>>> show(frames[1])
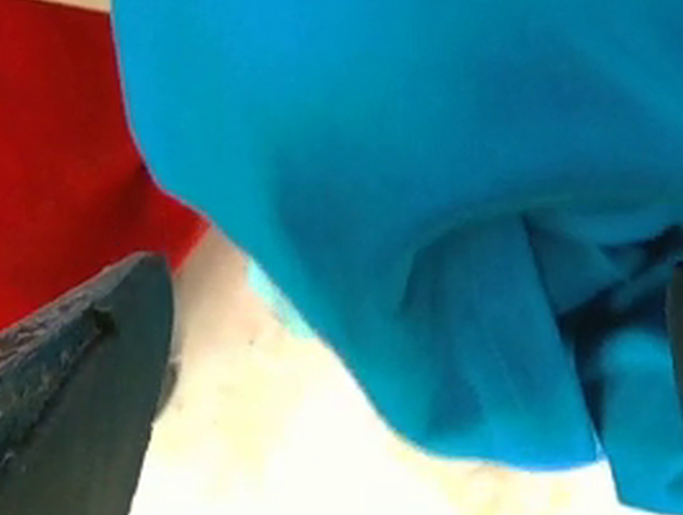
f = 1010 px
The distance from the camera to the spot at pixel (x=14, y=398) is 99 mm.
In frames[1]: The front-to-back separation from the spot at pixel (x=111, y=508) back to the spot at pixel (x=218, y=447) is 359 mm.
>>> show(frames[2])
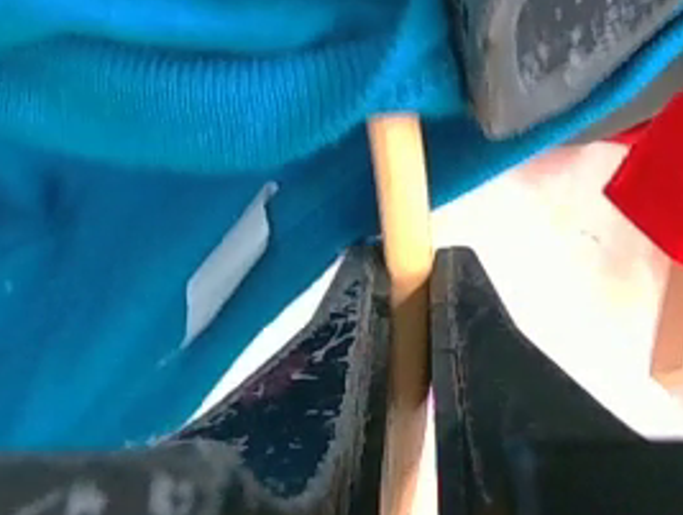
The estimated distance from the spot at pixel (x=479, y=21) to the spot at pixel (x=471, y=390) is 34 mm.
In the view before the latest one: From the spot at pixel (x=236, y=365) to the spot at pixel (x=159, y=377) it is 331 mm.
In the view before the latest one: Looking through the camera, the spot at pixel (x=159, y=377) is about 151 mm away.
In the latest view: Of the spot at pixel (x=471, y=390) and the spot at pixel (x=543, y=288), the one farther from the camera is the spot at pixel (x=543, y=288).
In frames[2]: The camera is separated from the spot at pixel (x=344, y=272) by 135 mm.
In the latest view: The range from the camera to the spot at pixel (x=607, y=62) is 106 mm.
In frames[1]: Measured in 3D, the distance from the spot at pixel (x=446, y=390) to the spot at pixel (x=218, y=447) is 320 mm.
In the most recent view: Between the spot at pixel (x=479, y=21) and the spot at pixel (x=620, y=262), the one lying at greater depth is the spot at pixel (x=620, y=262).
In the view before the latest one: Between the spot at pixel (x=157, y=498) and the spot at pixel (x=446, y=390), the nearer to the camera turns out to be the spot at pixel (x=446, y=390).
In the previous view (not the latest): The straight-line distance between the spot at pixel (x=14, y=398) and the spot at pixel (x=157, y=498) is 426 mm.
